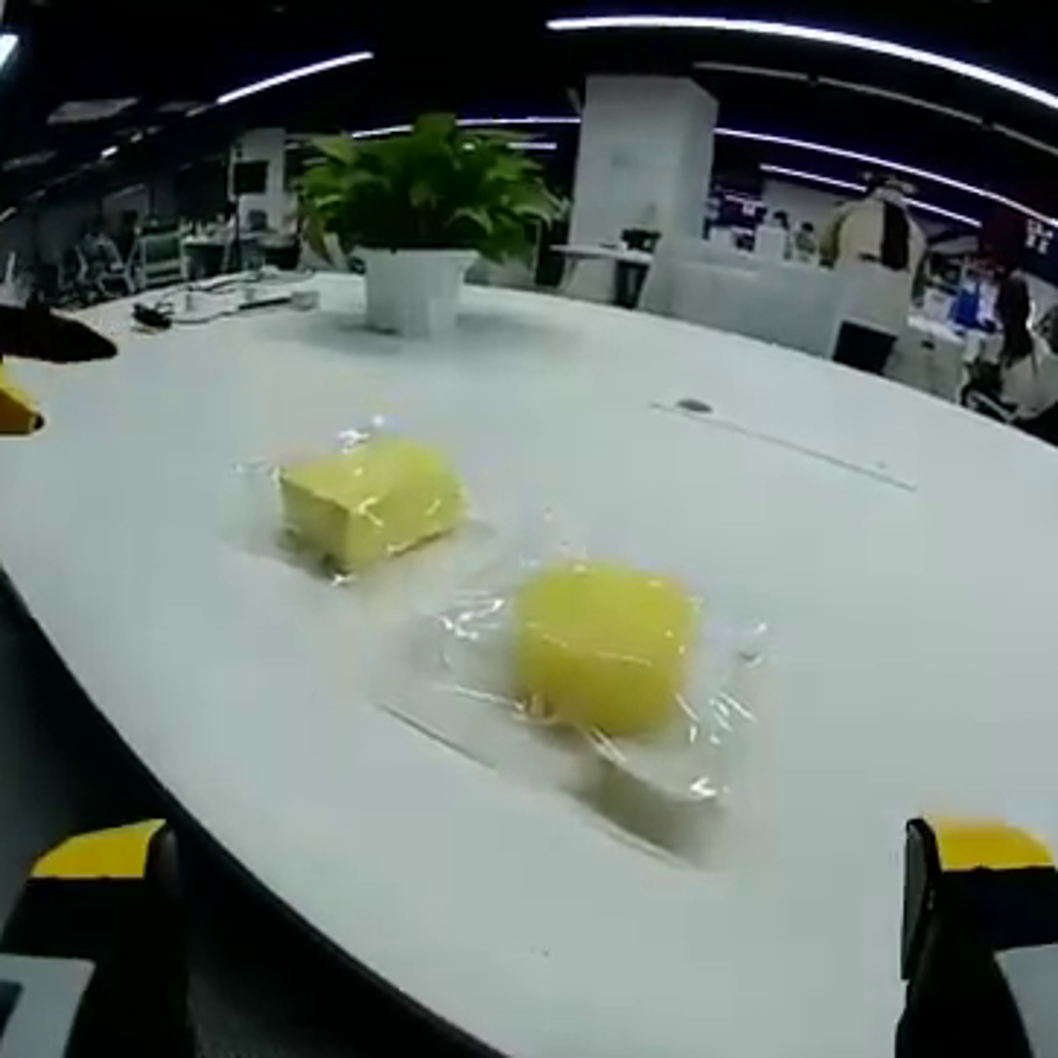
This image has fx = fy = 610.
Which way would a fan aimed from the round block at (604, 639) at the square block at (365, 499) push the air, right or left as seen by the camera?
left
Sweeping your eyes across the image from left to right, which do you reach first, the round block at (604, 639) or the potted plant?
the potted plant
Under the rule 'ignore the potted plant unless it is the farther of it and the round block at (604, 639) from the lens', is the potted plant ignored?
no
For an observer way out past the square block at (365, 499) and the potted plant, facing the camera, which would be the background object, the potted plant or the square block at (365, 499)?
the square block
